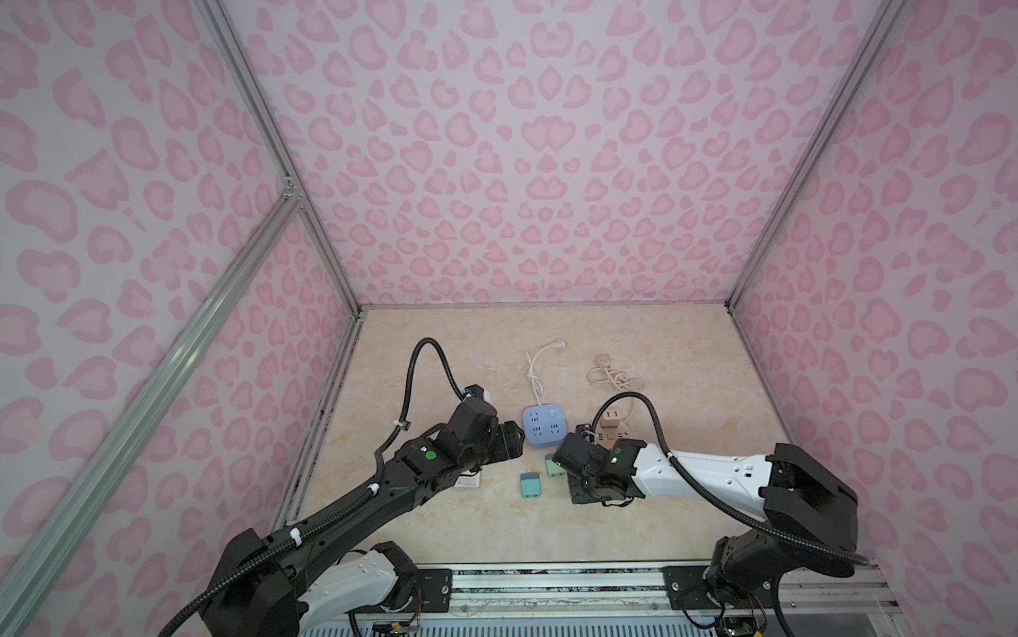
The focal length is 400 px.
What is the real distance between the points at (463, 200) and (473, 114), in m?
0.20
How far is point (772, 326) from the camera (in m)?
1.10
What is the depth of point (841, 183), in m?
0.85
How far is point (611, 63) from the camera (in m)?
0.79
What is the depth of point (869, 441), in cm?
79.3
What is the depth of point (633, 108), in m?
0.85
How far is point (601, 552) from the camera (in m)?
0.80
